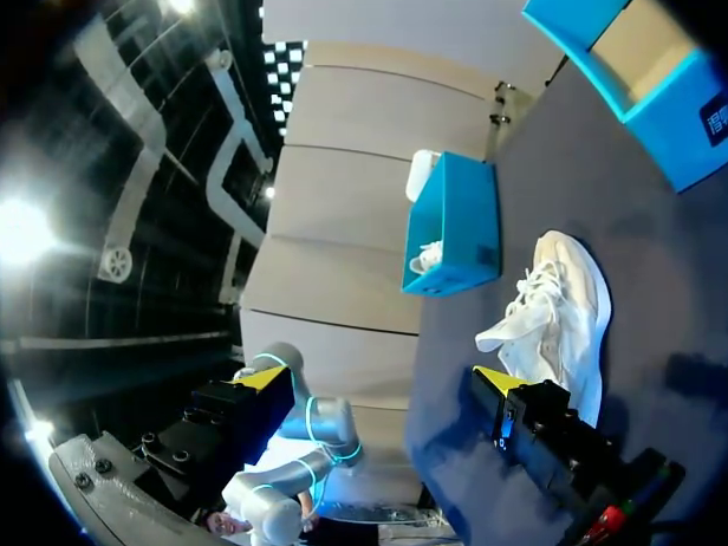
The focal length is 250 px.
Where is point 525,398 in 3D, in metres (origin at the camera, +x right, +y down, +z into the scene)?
(0.055, 0.043, 0.064)

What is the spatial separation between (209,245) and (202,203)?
0.934m

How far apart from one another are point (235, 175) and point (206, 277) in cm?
230.3

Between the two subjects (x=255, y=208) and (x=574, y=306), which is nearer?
(x=574, y=306)

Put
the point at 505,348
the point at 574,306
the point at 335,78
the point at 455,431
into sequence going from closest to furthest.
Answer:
the point at 574,306
the point at 505,348
the point at 455,431
the point at 335,78

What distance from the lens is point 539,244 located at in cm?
28.2

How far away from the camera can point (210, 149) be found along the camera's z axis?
12.101 ft

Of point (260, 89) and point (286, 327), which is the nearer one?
point (286, 327)

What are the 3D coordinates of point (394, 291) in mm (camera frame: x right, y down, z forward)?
(231, 141, 1901)

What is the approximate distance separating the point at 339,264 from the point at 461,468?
1684 mm

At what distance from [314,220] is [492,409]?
205.3 centimetres

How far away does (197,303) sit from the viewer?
4.477 m

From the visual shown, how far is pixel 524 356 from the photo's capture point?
24.8 cm

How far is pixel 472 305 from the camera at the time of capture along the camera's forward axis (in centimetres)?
58.6

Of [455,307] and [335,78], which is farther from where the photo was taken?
[335,78]

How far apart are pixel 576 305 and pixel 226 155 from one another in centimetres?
561.8

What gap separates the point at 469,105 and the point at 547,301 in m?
2.313

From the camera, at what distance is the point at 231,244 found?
519.9 centimetres

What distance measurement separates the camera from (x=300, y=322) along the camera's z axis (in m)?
1.722

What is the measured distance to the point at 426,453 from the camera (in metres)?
0.644

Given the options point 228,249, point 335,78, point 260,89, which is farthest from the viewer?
point 228,249

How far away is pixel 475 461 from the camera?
380 mm

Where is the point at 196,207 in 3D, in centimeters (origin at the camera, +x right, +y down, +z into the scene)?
(-324.1, -127.2, 389.8)
